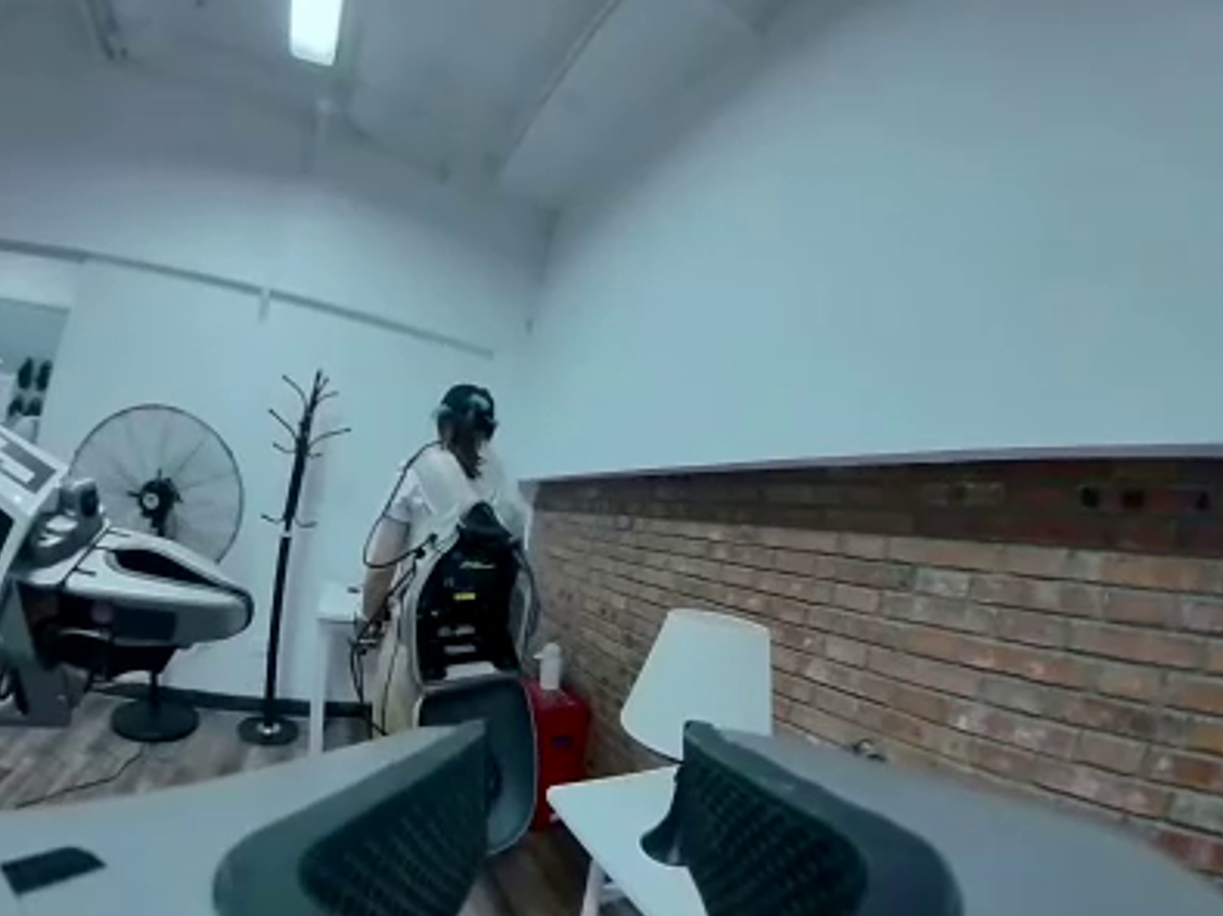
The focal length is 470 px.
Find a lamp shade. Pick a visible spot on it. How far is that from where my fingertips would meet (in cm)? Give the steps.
Where the fingertips would meet: at (563, 710), depth ≈ 10.7 cm
Lamp shade: at (715, 669), depth ≈ 57.3 cm
Ahead = object depth − fingertip depth = 57.3 − 10.7 = 46.6 cm
Right of the fingertips ≈ 16.6 cm
Down from the fingertips ≈ 17.8 cm
Distance = √(ahead² + right² + down²) = √(46.6² + 16.6² + 17.8²) = 52.6 cm
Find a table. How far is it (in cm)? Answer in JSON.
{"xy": [609, 808], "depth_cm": 71.1}
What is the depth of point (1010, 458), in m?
0.62
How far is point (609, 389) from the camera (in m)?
1.75
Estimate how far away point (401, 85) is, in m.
1.84
